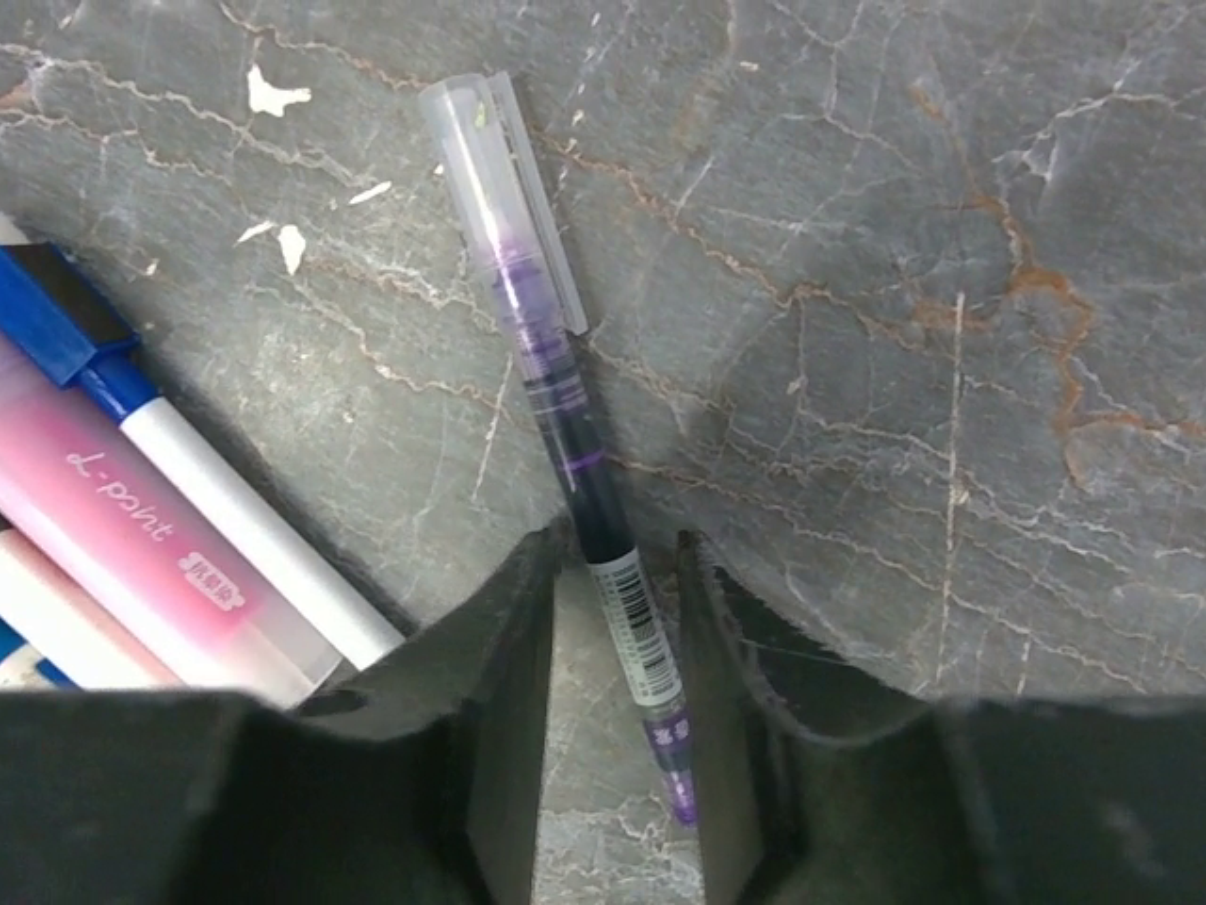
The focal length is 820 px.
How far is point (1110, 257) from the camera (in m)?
0.135
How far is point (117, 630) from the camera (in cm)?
14.8
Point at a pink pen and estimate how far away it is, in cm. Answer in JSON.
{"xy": [27, 442], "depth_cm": 13.7}
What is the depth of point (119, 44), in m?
0.136
